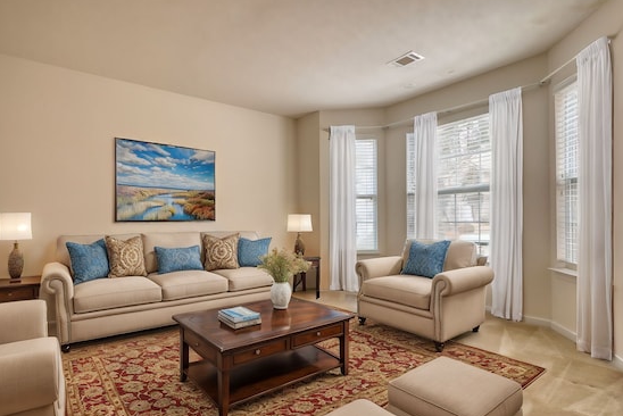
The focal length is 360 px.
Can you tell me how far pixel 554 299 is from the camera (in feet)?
11.7

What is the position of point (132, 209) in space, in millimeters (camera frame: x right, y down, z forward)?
(-2165, 25, 4449)

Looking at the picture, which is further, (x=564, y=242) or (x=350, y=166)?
(x=350, y=166)

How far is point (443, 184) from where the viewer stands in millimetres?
4677

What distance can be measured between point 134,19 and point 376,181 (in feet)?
12.0

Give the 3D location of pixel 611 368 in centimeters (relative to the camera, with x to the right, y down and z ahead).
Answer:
(226, 121, 259)

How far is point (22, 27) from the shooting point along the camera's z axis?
3.23 meters

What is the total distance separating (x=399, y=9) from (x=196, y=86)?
2.75 metres

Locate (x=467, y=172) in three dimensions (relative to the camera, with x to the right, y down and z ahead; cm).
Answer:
(196, -45, 443)

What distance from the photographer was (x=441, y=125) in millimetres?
4710

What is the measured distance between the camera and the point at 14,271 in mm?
3460

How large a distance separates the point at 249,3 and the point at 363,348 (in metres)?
2.99

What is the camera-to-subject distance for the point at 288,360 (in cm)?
263

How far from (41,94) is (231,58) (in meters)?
2.05

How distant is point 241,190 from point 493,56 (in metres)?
3.64

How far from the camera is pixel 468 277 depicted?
313 centimetres

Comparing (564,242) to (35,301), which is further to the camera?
(564,242)

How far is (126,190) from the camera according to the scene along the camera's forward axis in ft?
14.5

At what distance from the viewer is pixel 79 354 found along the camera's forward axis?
3124 mm

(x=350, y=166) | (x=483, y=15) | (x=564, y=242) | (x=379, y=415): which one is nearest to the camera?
(x=379, y=415)

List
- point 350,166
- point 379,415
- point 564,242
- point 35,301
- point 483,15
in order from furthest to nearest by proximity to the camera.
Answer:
point 350,166, point 564,242, point 483,15, point 35,301, point 379,415

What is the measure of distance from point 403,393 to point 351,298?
11.2ft
